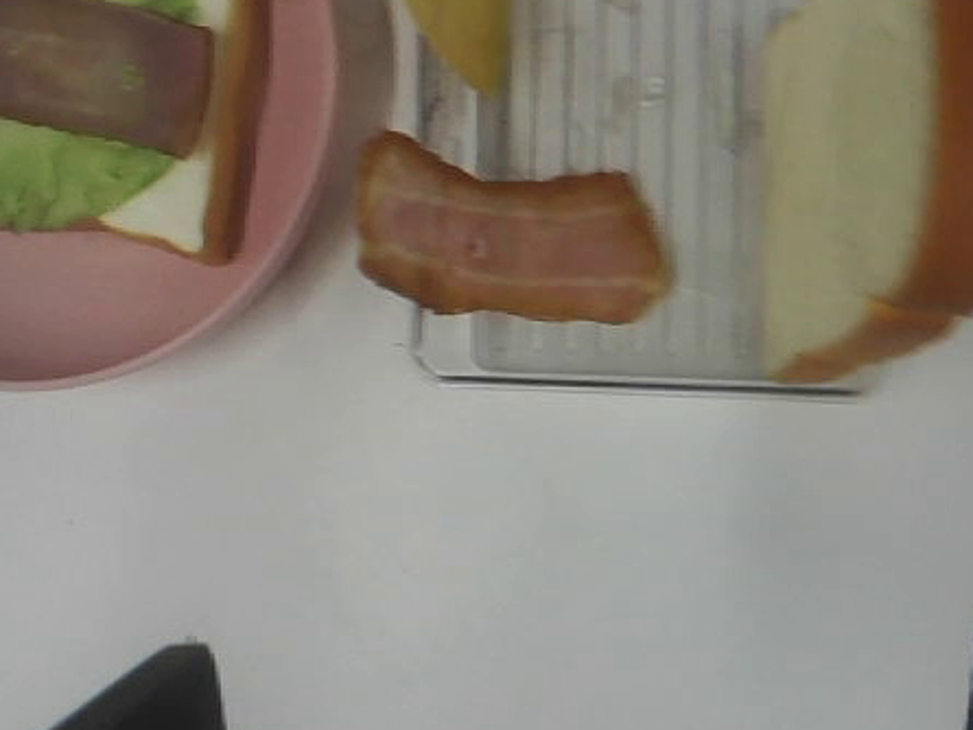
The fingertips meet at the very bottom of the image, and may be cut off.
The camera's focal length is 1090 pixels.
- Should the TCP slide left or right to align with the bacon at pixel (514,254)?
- left
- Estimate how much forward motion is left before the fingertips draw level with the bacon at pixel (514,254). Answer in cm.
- 24.1 centimeters
